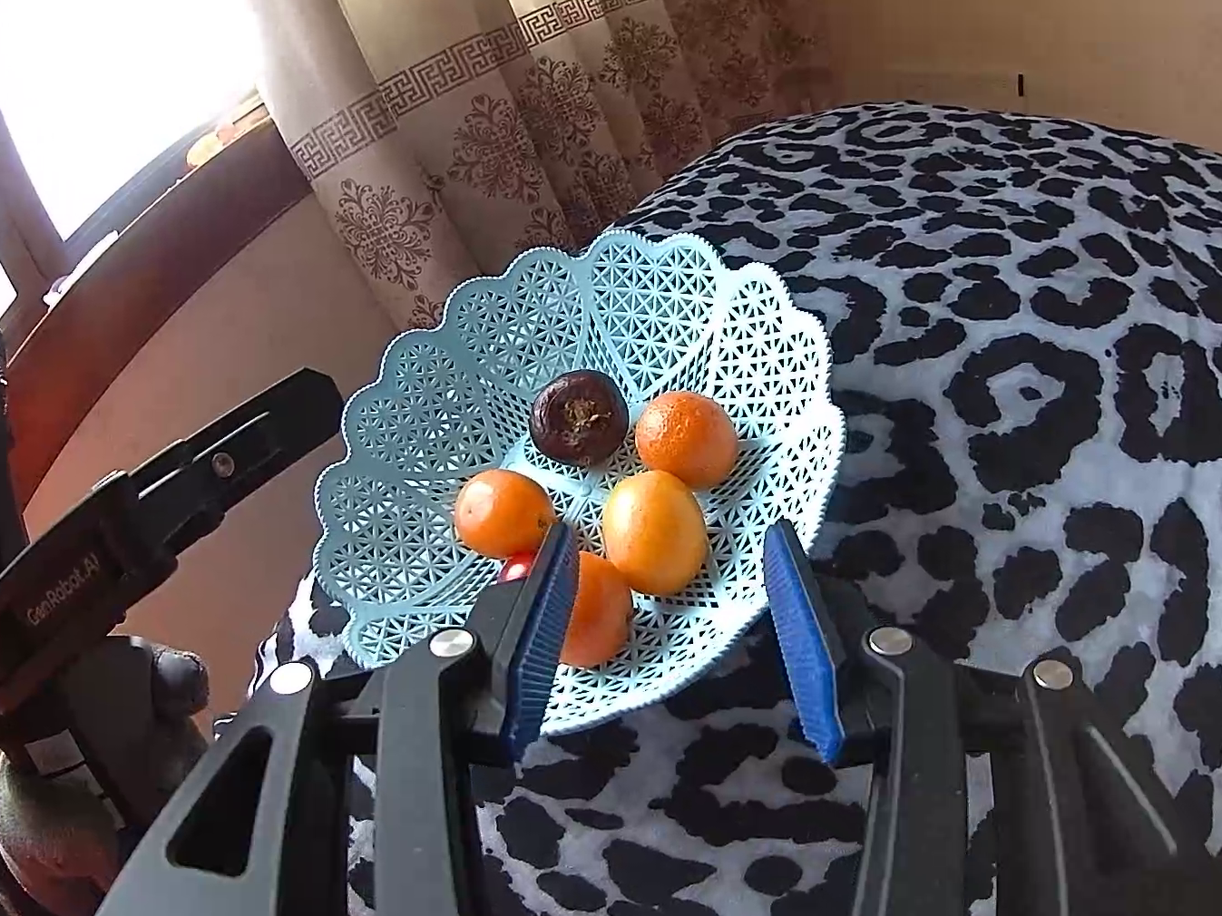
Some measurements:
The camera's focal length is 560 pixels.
Operator: Quick check: width of the tan round fruit at (653, 525) in centimetres?
Robot: The width of the tan round fruit at (653, 525) is 3.5 cm.
Operator: Let me know whether the dark fruit at (577, 414) exceeds 7 cm in width.
Robot: no
Operator: Which is at less depth: the dark fruit at (577, 414) or the tan round fruit at (653, 525)?
Robot: In the depth comparison of the dark fruit at (577, 414) and the tan round fruit at (653, 525), the closer one is the tan round fruit.
Operator: Please report the distance between the lens and the leopard blanket at (1117, 386). Use centimetres.
Robot: Measured from the camera, the leopard blanket at (1117, 386) is 18.2 cm away.
Operator: how far is the leopard blanket at (1117, 386) from the tan round fruit at (653, 525) in real life
Use centimetres.
Robot: In the real scene, the tan round fruit at (653, 525) and the leopard blanket at (1117, 386) are separated by 20.1 cm, point to point.
